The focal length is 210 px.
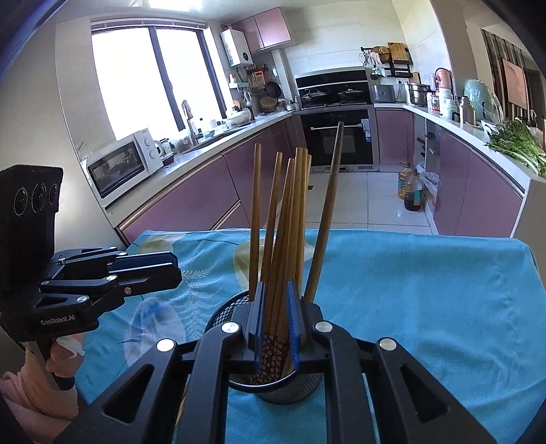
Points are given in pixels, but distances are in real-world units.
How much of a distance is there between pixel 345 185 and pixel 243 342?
7.068 feet

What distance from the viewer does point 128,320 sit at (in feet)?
0.967

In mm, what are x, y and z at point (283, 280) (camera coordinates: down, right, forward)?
(31, 7, 146)

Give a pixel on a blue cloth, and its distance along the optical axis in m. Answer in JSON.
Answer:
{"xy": [410, 290], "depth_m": 0.217}

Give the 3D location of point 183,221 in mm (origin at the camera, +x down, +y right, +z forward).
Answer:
(-69, -408, 892)

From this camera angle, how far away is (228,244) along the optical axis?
38.0 cm

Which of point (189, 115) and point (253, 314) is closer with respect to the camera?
point (253, 314)

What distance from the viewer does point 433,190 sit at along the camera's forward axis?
1122mm

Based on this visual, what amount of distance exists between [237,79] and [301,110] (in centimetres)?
83.4

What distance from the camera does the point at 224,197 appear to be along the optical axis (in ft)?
3.791

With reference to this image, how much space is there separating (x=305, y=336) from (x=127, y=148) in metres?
1.067

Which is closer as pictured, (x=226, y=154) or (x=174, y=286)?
(x=174, y=286)

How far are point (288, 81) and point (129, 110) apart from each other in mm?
2010

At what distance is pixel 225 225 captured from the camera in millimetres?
1162

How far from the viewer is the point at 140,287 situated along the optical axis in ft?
0.369

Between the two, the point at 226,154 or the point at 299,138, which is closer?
the point at 226,154

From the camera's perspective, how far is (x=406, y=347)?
16.7 cm

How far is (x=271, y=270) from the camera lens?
0.147 m
